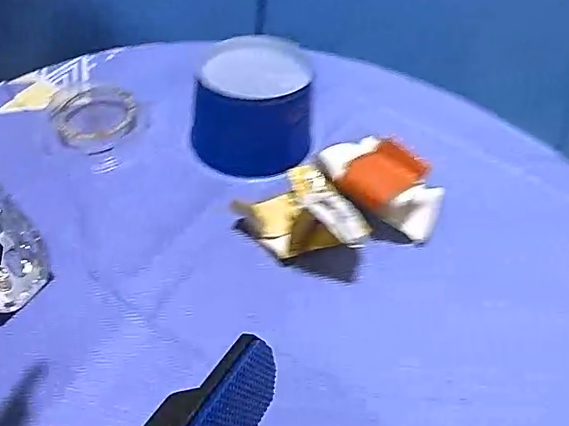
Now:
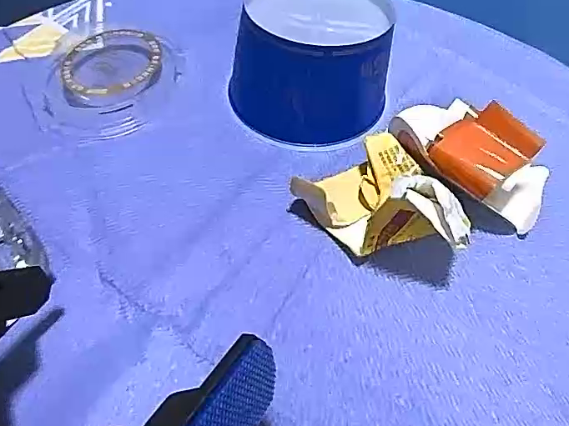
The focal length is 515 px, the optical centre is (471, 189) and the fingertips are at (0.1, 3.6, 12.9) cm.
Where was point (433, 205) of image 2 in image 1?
[331, 214]
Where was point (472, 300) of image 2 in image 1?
[375, 293]
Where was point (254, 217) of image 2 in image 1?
[206, 232]
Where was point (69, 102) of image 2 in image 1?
[63, 145]
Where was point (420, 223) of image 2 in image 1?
[328, 232]
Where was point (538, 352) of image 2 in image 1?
[434, 334]
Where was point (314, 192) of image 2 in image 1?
[250, 212]
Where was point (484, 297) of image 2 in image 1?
[385, 291]
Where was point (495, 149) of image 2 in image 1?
[388, 173]
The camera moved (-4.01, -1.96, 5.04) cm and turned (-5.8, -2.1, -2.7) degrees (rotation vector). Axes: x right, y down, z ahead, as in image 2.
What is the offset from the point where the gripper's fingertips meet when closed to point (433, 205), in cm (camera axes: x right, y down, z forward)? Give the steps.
In image 1: (331, 214)
Lens distortion: small
With the camera's turn undone = (331, 214) rotated by (5.8, 2.1, 2.7) degrees = (351, 156)
Disparity in x = 351 - 433 = -82 px
Pixels from centre = 351 - 471 = -120 px
Depth = (focal length × move right - pixels from centre × move ahead) / disparity = (515 × (-4.01) - (-120) × 5.04) / (-82) = (-2065.15 - (-604.8)) / (-82) = -1460.35 / (-82) = 17.8 cm
Right of the camera = (x - centre x) × depth / focal length = (433 - 471) × 17.8 / 515 = -1.3 cm
Down from the camera = (y - centre y) × depth / focal length = (205 - 189) × 17.8 / 515 = 0.6 cm
From the fingertips = (right, down, depth) - fingertips = (-1.3, 0.6, 17.8) - (0.1, 3.6, 12.9) = (-1.4, -3.0, 4.9) cm
If I closed now, would that point be between the fingertips? no
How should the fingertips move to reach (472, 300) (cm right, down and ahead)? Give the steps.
In image 1: (375, 293)
Lens distortion: small
With the camera's turn undone = (375, 293) rotated by (5.8, 2.1, 2.7) degrees = (392, 235)
Disparity in x = 392 - 472 = -80 px
Pixels from centre = 392 - 471 = -79 px
Depth = (focal length × move right - pixels from centre × move ahead) / disparity = (515 × (-4.01) - (-79) × 5.04) / (-80) = (-2065.15 - (-398.16)) / (-80) = -1666.99 / (-80) = 20.8 cm
Right of the camera = (x - centre x) × depth / focal length = (472 - 471) × 20.8 / 515 = 0.0 cm
Down from the camera = (y - centre y) × depth / focal length = (300 - 189) × 20.8 / 515 = 4.5 cm
From the fingertips = (right, down, depth) - fingertips = (0.0, 4.5, 20.8) - (0.1, 3.6, 12.9) = (-0.1, 0.9, 7.9) cm
If I closed now, would that point be between the fingertips? no
